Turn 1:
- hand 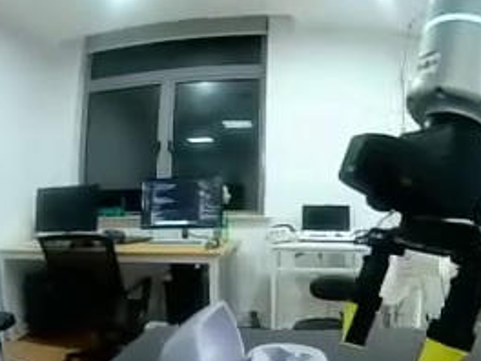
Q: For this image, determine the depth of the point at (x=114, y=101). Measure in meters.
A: 3.28
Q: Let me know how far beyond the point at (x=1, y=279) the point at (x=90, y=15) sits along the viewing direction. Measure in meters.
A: 0.39
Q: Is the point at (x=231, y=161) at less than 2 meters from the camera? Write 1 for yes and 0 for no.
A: 0
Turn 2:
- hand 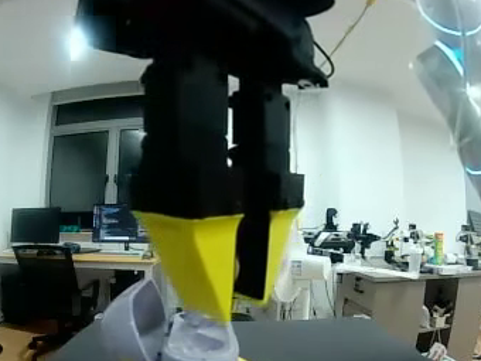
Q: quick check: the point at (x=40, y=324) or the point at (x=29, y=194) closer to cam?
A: point at (x=40, y=324)
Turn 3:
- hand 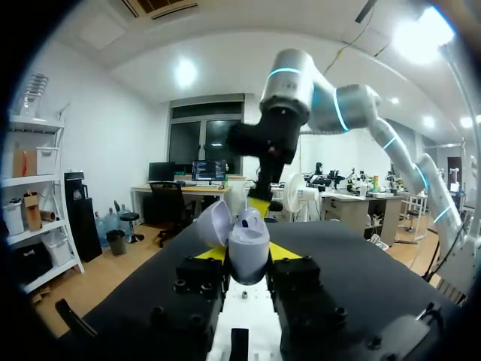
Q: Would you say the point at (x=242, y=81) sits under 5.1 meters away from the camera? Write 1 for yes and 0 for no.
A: 1
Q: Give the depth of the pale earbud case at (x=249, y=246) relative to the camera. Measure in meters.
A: 0.09
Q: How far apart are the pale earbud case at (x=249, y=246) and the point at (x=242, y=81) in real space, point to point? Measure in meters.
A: 2.83
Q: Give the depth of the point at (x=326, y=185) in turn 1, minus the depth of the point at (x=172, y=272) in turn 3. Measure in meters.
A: 2.53
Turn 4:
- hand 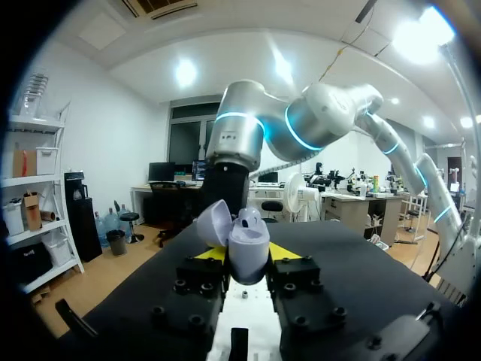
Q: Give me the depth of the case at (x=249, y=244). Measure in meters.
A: 0.09
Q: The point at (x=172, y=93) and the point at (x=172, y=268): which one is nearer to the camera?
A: point at (x=172, y=268)
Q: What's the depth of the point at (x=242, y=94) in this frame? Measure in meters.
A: 0.26
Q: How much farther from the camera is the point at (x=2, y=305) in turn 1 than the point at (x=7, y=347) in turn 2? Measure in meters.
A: 0.82
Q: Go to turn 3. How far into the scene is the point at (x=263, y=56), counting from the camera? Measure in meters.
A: 1.59
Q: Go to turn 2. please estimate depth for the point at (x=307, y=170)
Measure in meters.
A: 2.93
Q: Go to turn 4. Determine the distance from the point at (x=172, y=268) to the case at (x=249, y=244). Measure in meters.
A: 0.33
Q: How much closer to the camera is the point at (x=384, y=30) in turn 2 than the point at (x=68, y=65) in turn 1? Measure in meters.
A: 1.13
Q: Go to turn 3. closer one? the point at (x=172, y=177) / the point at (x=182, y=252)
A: point at (x=182, y=252)
